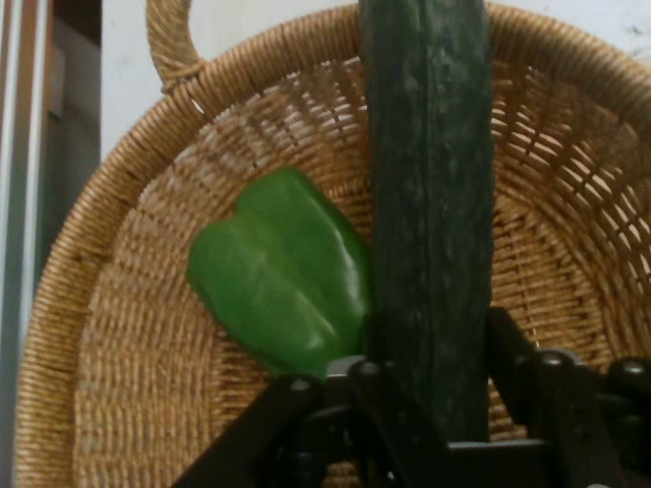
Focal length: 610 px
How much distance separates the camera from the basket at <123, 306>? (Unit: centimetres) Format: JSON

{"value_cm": 27.2}

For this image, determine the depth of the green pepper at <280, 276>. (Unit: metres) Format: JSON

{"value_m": 0.216}

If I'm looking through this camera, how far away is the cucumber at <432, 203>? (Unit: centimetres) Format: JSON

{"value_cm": 16.8}

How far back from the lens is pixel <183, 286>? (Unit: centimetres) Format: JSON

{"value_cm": 28.8}

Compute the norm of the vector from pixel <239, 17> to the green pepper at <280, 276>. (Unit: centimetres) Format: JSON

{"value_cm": 21.4}

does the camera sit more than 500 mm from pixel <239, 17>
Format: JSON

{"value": false}

